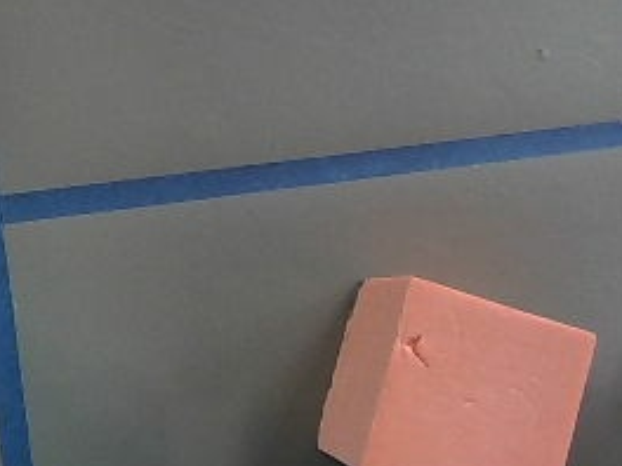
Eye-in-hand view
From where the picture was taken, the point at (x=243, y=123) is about 38 cm away.
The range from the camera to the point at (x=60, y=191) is 37 cm.
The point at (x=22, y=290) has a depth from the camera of 36 cm.
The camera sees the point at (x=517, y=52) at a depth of 41 cm.
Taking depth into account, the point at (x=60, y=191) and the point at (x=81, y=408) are 7 cm apart.
